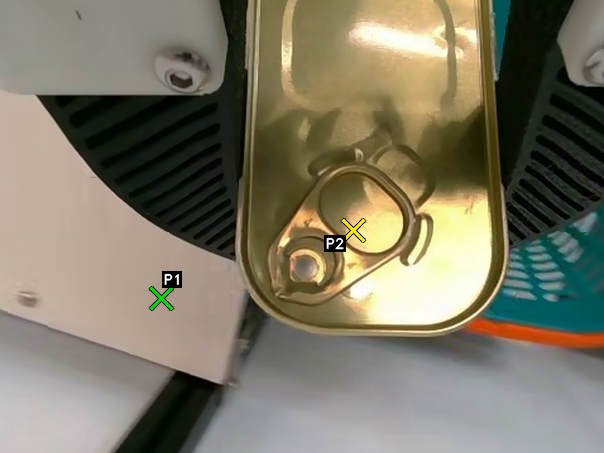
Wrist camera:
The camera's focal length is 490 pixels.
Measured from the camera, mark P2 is 10.3 cm away.
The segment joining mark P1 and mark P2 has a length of 30.3 cm.
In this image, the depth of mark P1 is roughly 37.8 cm.
